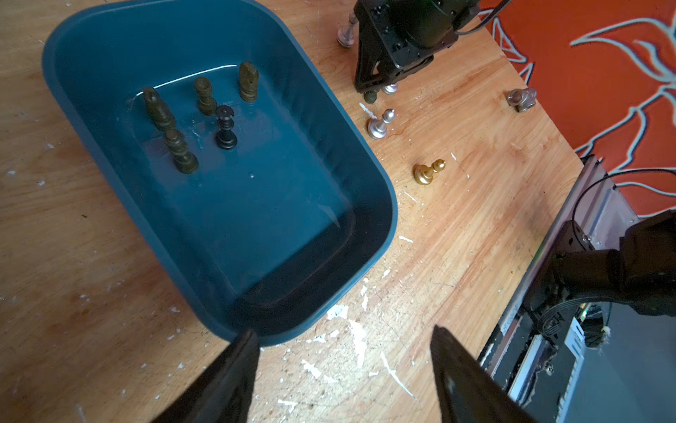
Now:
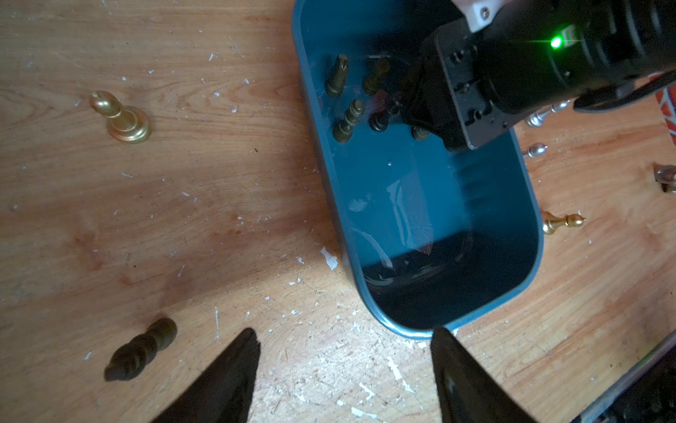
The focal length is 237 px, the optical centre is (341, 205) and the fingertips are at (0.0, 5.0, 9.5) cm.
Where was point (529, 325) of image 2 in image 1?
[433, 269]
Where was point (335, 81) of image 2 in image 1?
[155, 115]
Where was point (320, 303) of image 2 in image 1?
[210, 343]
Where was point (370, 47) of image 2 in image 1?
[190, 67]
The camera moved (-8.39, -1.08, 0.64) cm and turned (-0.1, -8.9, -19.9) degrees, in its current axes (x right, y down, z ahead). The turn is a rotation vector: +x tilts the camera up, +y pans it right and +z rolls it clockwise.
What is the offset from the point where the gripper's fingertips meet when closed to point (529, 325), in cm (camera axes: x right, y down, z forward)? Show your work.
Match in image 1: (433, 269)
Lens distortion: small
Without the rotation = (433, 269) rotated by (0.1, 8.9, 19.9) degrees = (447, 309)
Disparity in x = 447 - 529 = -82 px
Pixels from centre = 447 - 341 = 106 px
Depth = (focal length · move right - pixels from centre · move ahead) / disparity = (237 · (-8.39) - 106 · 0.64) / (-82) = (-1988.43 - 67.84) / (-82) = -2056.27 / (-82) = 25.1 cm
Right of the camera ≈ 20.0 cm
Down from the camera ≈ 12.0 cm
From the fingertips = (right, down, depth) - fingertips = (20.0, 12.0, 25.1) - (0.0, 5.0, 9.5) = (20.0, 7.0, 15.6) cm
Between the fingers? no
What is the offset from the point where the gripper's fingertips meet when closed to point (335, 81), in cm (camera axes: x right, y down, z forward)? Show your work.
Match in image 1: (155, 115)
Lens distortion: small
Without the rotation = (155, 115) rotated by (0.1, 8.9, 19.9) degrees = (244, 76)
Disparity in x = 244 - 335 = -91 px
Pixels from centre = 244 - 341 = -97 px
Depth = (focal length · move right - pixels from centre · move ahead) / disparity = (237 · (-8.39) - (-97) · 0.64) / (-91) = (-1988.43 - (-62.08)) / (-91) = -1926.35 / (-91) = 21.2 cm
Right of the camera ≈ -0.5 cm
Down from the camera ≈ -10.3 cm
From the fingertips = (right, down, depth) - fingertips = (-0.5, -10.3, 21.2) - (0.0, 5.0, 9.5) = (-0.5, -15.3, 11.7) cm
Between the fingers? no
